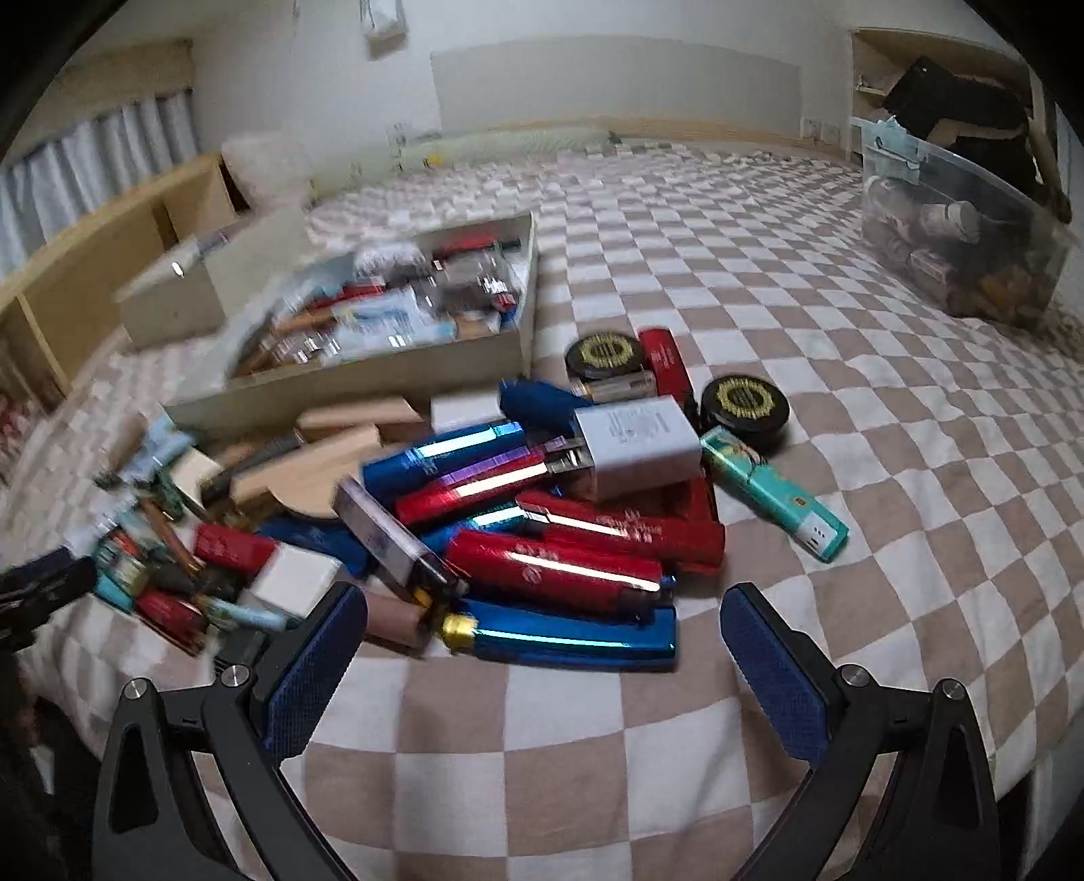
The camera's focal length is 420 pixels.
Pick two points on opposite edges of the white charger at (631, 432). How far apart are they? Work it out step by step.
Actual size: about 4.0 cm
Opposite edges: (627, 401), (641, 492)
Apparent size = sqrt((641 - 627)^2 + (492 - 401)^2) = 92 px
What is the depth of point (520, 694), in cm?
12.9
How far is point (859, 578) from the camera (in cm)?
13.2
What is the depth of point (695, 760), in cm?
10.2
